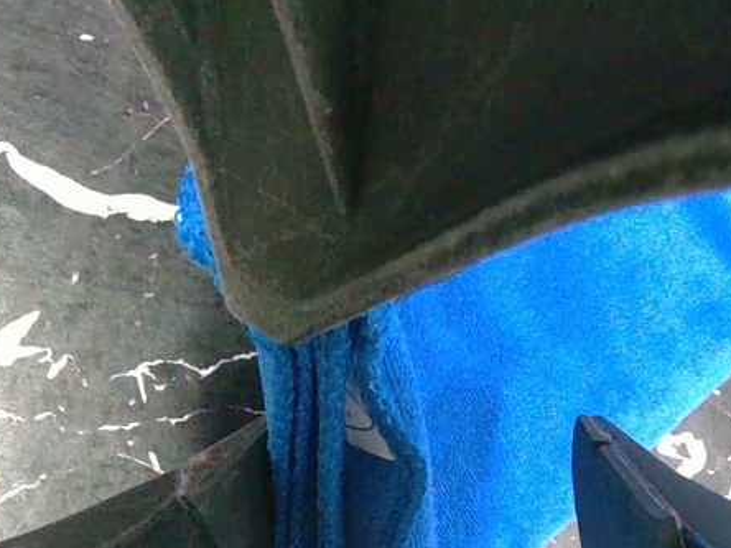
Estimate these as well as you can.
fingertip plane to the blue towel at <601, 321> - 5.6 cm.
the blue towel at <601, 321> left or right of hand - Right.
